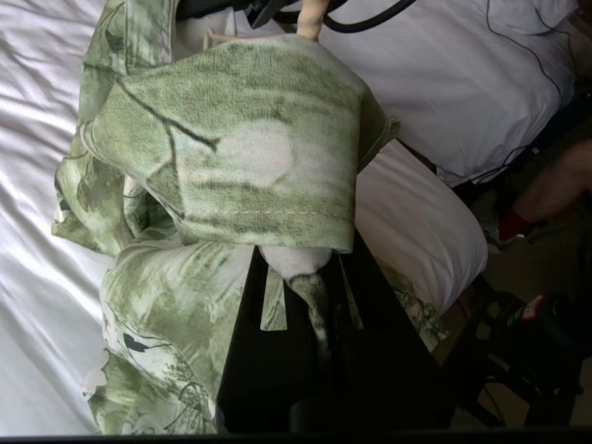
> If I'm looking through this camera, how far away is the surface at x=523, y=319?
Maybe 53.2 cm.
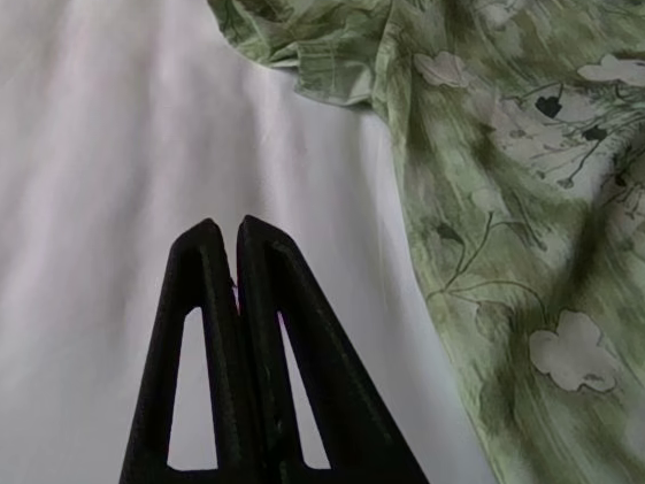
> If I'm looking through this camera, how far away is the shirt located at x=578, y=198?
Maybe 41.1 cm.
